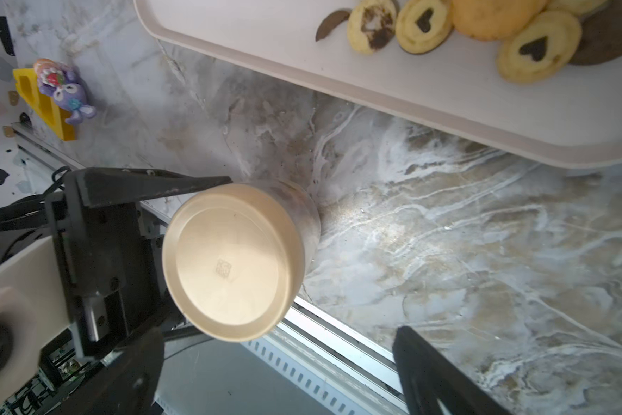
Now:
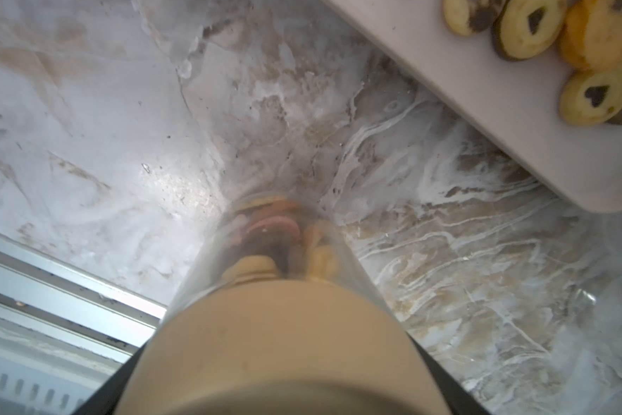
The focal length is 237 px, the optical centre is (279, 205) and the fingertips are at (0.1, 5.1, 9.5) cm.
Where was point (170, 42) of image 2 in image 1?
[217, 119]
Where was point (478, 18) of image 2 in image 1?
[376, 39]
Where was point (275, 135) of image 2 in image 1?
[272, 153]
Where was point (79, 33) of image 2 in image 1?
[187, 127]
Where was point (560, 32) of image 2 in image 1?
[451, 21]
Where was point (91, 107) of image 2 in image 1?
[195, 158]
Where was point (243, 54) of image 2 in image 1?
[247, 114]
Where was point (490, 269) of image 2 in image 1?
[483, 239]
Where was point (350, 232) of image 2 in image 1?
[333, 210]
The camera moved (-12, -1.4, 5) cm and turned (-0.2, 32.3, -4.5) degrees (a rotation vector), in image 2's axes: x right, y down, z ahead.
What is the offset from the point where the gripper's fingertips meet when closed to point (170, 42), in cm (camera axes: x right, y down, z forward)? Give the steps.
Same point in image 1: (217, 119)
Lens distortion: small
With the camera's turn undone = (217, 119) rotated by (0.2, -32.3, 4.5) degrees = (37, 70)
Disparity in x = 37 - 170 = -133 px
Pixels from centre = 37 - 279 = -242 px
Depth = (focal length * move right - pixels from centre * move ahead) / disparity = (237 * (-12) - (-242) * 5) / (-133) = (-2844 - (-1210)) / (-133) = -1634 / (-133) = 12.3 cm
Right of the camera ≈ -5.7 cm
Down from the camera ≈ -7.9 cm
From the fingertips = (right, down, depth) - fingertips = (-5.7, -7.9, 12.3) - (0.1, 5.1, 9.5) = (-5.8, -13.0, 2.8) cm
Between the fingers? no
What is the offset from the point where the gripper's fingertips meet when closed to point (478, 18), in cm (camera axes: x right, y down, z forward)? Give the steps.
Same point in image 1: (376, 39)
Lens distortion: small
With the camera's turn undone = (376, 39) rotated by (0.2, -32.3, 4.5) degrees = (249, 52)
Disparity in x = 249 - 478 = -229 px
Pixels from centre = 249 - 279 = -30 px
Depth = (focal length * move right - pixels from centre * move ahead) / disparity = (237 * (-12) - (-30) * 5) / (-229) = (-2844 - (-150)) / (-229) = -2694 / (-229) = 11.8 cm
Right of the camera ≈ 10.0 cm
Down from the camera ≈ -8.7 cm
From the fingertips = (right, down, depth) - fingertips = (10.0, -8.7, 11.8) - (0.1, 5.1, 9.5) = (9.9, -13.8, 2.3) cm
Between the fingers? no
